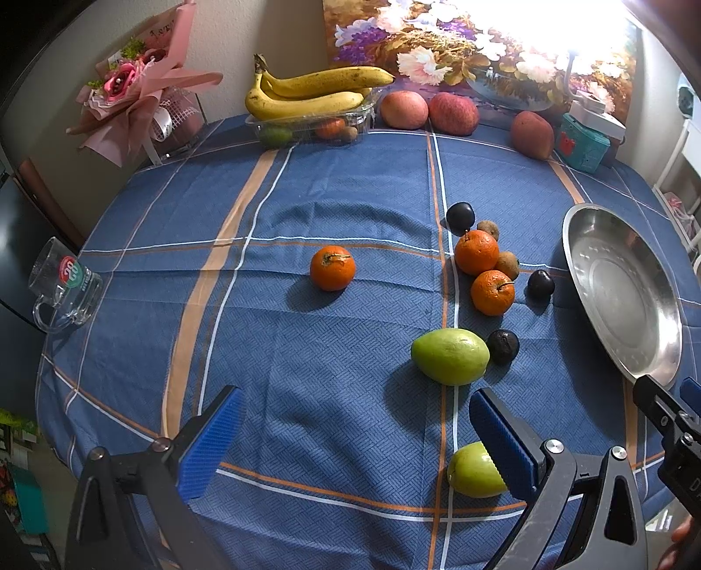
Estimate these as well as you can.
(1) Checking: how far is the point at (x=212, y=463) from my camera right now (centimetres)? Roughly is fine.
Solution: 7 centimetres
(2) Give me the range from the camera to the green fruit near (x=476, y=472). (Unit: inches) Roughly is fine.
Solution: 5 inches
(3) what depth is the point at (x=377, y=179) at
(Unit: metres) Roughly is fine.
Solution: 0.28 metres
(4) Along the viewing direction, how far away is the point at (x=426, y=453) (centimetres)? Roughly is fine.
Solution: 16 centimetres
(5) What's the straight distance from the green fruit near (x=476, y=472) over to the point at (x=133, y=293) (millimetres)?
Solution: 378 millimetres
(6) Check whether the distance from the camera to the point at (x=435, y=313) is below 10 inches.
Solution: yep
